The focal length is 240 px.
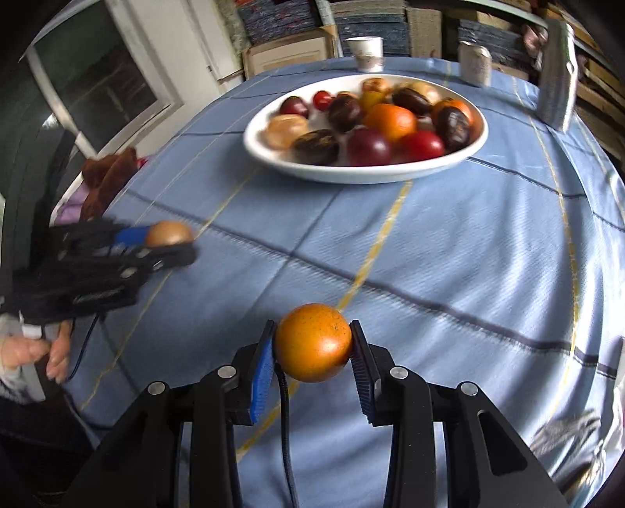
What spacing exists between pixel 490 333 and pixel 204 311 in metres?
0.19

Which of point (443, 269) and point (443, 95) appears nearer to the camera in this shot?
point (443, 269)

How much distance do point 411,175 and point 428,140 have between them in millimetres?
39

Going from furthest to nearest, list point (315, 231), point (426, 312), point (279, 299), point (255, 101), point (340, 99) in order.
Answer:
point (255, 101), point (340, 99), point (315, 231), point (279, 299), point (426, 312)

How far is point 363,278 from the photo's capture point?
0.15 m

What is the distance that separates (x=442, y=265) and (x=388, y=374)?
92 mm

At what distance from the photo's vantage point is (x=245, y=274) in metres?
0.17

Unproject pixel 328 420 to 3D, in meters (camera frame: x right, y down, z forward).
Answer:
(0.007, 0.081, 0.109)

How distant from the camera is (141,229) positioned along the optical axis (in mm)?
165

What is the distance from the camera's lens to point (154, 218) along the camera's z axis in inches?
10.17

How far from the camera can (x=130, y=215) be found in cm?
29.2

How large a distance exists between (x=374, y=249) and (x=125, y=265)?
15.8 cm

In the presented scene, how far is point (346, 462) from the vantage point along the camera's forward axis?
0.09 m

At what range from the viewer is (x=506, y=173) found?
0.16 metres

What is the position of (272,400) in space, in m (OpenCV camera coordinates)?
(-0.024, 0.076, 0.121)

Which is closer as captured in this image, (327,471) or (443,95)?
(327,471)

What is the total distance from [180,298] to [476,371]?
0.707 ft

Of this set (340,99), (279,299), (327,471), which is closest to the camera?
(327,471)

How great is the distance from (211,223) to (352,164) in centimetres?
14.1

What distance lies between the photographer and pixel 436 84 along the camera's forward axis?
214 mm

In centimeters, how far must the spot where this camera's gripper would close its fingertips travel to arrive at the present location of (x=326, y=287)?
3.2

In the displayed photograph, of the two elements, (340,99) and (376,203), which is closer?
(376,203)

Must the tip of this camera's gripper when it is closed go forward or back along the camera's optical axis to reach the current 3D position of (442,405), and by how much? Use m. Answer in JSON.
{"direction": "back", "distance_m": 0.067}

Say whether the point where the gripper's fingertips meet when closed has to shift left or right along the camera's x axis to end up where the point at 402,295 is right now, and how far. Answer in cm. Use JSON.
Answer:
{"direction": "right", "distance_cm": 5.1}

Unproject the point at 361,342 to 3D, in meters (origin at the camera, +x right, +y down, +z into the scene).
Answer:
(0.020, 0.032, 0.097)

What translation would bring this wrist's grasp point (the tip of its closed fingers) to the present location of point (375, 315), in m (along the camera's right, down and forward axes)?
(0.034, -0.009, 0.004)

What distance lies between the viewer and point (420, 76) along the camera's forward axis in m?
0.33
